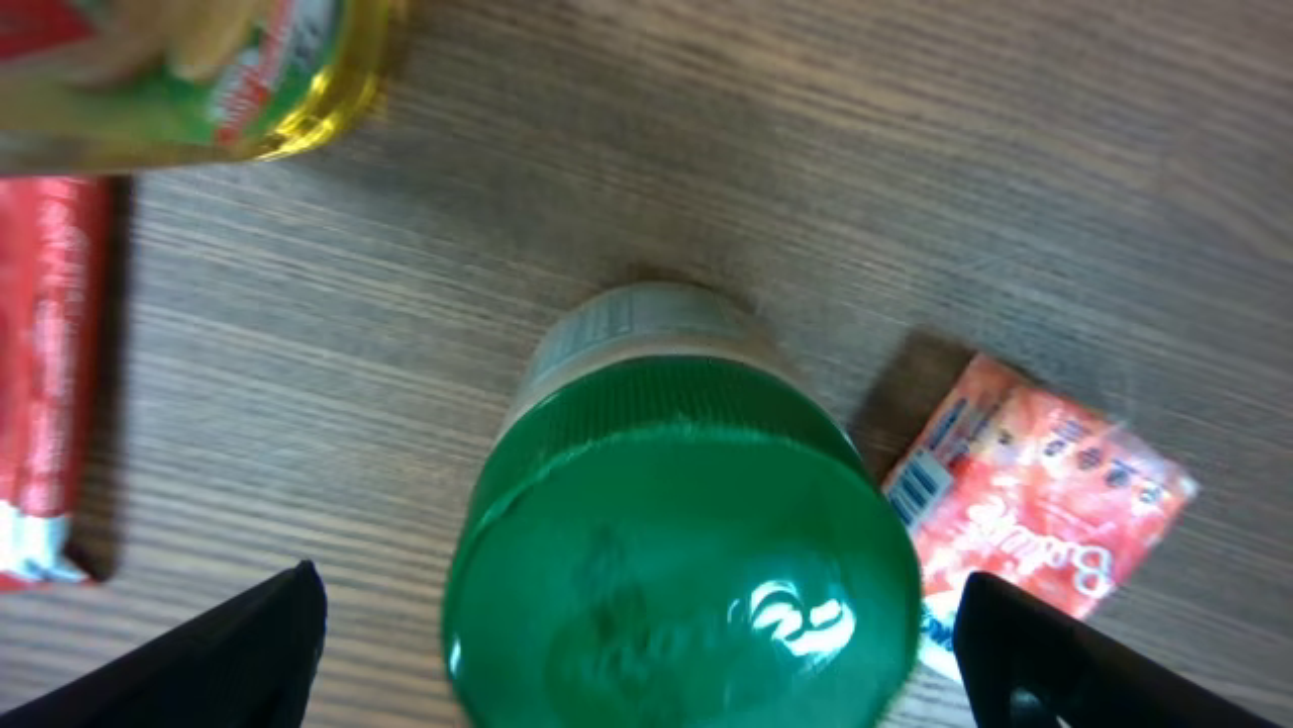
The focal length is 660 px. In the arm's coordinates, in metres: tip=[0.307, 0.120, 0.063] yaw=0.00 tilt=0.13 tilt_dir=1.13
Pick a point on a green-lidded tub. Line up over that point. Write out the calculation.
Green-lidded tub: at (683, 579)
Going straight down, the gripper lands at: (638, 602)
Error right in the image ~ 0.005 m
Error up in the image ~ 0.014 m
Image right, in the arm's axes = (cos(yaw), sin(yaw)) = (cos(0.00), sin(0.00)) = (1.000, 0.000)
Image up, in the arm's axes = (-sin(yaw), cos(yaw)) = (0.000, 1.000)
Move = error right * image right + error up * image up = 0.005 * (1.000, 0.000) + 0.014 * (0.000, 1.000) = (0.005, 0.014) m
New position = tip + move = (0.307, 0.120) + (0.005, 0.014) = (0.312, 0.134) m
Distance to move = sqrt(0.005**2 + 0.014**2) = 0.015 m
Lined up before moving (within 0.02 m)? 0.015 < 0.02, so yes
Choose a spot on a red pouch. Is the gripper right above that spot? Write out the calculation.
Red pouch: at (1035, 496)
Going straight down, the gripper lands at: (638, 602)
Error right in the image ~ 0.093 m
Error up in the image ~ -0.012 m (measured in the arm's xy plane; from this camera angle, the point appears above the landing spot)
Image right, in the arm's axes = (cos(yaw), sin(yaw)) = (cos(0.00), sin(0.00)) = (1.000, 0.000)
Image up, in the arm's axes = (-sin(yaw), cos(yaw)) = (0.000, 1.000)
Move = error right * image right + error up * image up = 0.093 * (1.000, 0.000) + (-0.012) * (0.000, 1.000) = (0.093, -0.012) m
New position = tip + move = (0.307, 0.120) + (0.093, -0.012) = (0.400, 0.108) m
Distance to move = sqrt(0.093**2 + (-0.012)**2) = 0.094 m
Lined up (within 0.02 m)? 0.094 >= 0.02, so no
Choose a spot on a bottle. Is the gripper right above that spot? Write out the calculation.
Bottle: at (146, 81)
Going straight down, the gripper lands at: (638, 602)
Error right in the image ~ -0.061 m
Error up in the image ~ 0.070 m
Image right, in the arm's axes = (cos(yaw), sin(yaw)) = (cos(0.00), sin(0.00)) = (1.000, 0.000)
Image up, in the arm's axes = (-sin(yaw), cos(yaw)) = (0.000, 1.000)
Move = error right * image right + error up * image up = -0.061 * (1.000, 0.000) + 0.070 * (0.000, 1.000) = (-0.061, 0.070) m
New position = tip + move = (0.307, 0.120) + (-0.061, 0.070) = (0.246, 0.190) m
Distance to move = sqrt((-0.061)**2 + 0.070**2) = 0.093 m
Lined up (within 0.02 m)? 0.093 >= 0.02, so no
